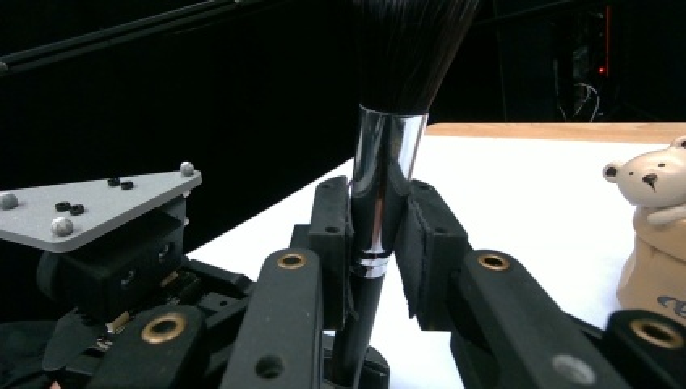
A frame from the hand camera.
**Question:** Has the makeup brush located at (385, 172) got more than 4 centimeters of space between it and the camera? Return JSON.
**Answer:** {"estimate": true}

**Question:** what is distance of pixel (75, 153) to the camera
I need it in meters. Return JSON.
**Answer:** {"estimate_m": 0.874}

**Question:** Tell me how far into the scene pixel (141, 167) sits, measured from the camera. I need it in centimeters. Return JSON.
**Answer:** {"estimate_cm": 96.8}

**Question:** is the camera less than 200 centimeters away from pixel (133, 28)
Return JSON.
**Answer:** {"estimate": true}

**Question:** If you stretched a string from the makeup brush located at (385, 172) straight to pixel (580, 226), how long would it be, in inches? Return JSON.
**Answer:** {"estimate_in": 10.1}

